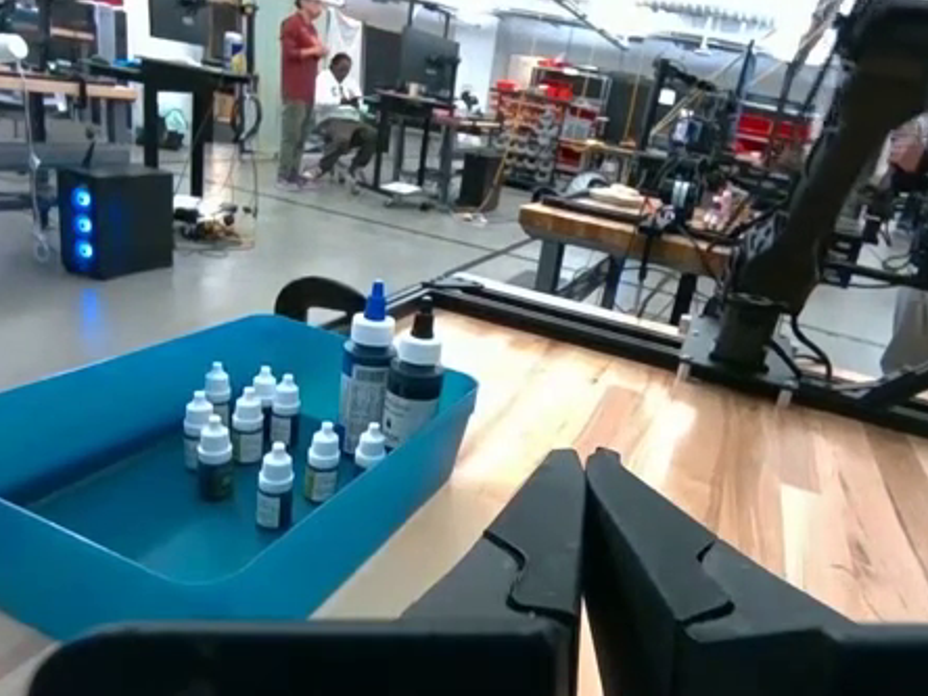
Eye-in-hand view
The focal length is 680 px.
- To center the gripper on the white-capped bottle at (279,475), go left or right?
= left
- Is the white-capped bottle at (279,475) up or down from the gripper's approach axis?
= down
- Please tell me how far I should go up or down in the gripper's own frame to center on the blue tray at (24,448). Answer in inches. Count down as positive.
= 4.2
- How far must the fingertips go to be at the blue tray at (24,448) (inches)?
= 14.7
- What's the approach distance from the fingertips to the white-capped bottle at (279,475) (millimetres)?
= 237
